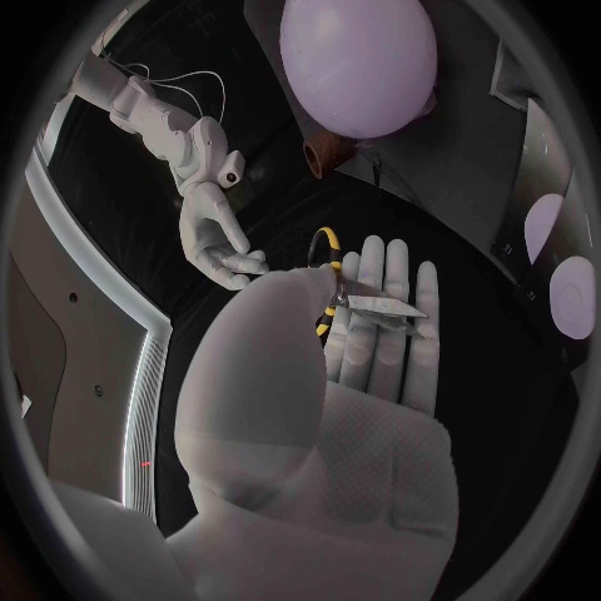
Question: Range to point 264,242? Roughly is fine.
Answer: About 1.06 meters.

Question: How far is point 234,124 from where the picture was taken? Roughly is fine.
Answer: About 0.81 meters.

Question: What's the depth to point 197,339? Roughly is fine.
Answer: About 1.01 meters.

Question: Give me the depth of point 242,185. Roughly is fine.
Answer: About 1.04 meters.

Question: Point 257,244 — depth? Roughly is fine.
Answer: About 1.09 meters.

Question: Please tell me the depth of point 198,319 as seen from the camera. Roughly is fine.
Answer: About 1.11 meters.

